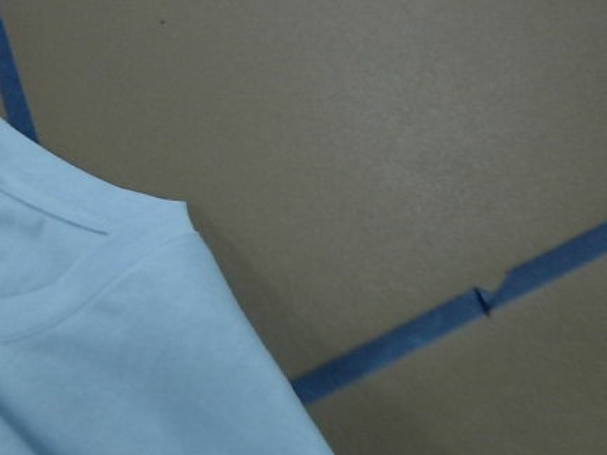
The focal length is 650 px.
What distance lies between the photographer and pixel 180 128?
0.272m

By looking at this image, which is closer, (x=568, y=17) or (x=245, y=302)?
(x=245, y=302)

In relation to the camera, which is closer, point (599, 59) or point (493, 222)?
point (493, 222)

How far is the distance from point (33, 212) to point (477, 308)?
0.571ft

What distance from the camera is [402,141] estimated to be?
9.68 inches

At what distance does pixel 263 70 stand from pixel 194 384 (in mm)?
136

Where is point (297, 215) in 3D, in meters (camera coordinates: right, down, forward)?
(-0.002, -0.004, 0.239)

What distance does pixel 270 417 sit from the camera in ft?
0.645

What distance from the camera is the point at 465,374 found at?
0.645 feet

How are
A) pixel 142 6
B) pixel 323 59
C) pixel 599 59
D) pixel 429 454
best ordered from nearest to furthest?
pixel 429 454 → pixel 599 59 → pixel 323 59 → pixel 142 6

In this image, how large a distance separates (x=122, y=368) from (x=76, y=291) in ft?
0.121

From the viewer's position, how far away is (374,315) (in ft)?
0.701

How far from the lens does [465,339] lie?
0.663ft

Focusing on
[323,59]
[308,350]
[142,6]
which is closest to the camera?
[308,350]

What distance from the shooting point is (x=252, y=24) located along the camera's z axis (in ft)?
0.959

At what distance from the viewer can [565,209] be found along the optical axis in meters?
0.217

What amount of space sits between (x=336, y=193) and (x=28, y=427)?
5.26 inches

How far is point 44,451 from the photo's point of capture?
0.217m

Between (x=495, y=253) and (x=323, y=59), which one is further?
(x=323, y=59)

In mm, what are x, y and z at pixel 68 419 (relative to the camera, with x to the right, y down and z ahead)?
(-79, 64, 220)

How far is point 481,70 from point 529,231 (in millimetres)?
73

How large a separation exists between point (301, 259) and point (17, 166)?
13.1cm

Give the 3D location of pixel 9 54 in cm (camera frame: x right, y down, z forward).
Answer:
(-13.7, -8.1, 31.6)
